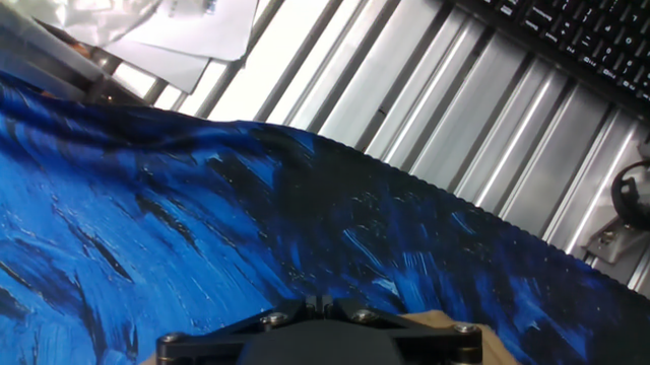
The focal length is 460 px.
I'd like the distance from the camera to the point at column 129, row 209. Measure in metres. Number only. 0.344
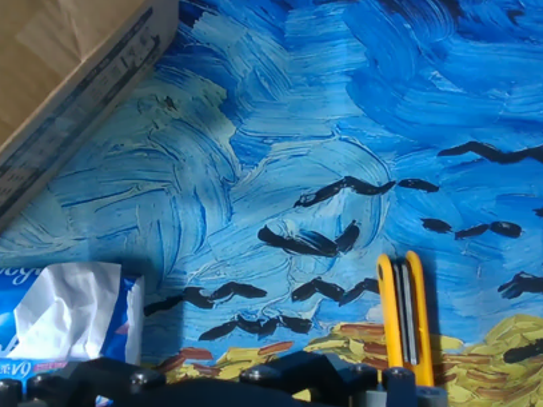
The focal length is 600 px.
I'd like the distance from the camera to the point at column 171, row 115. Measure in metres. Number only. 0.414
